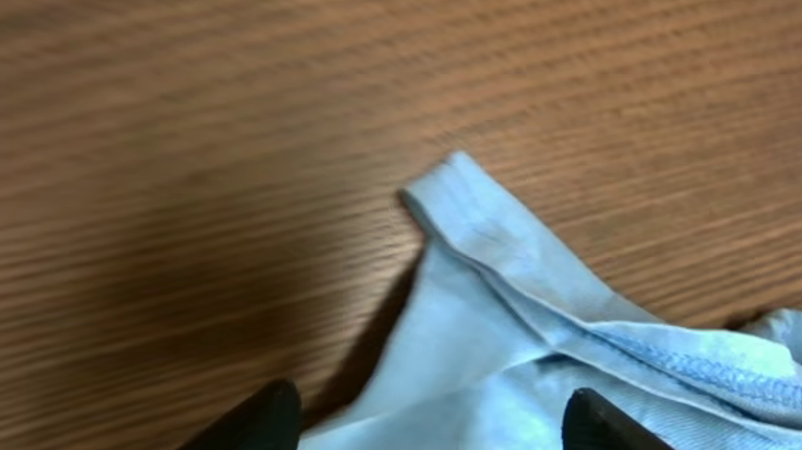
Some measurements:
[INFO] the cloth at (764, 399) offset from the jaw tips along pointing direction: 0.048 meters.
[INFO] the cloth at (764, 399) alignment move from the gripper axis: 0.114 meters right; 0.047 meters down.
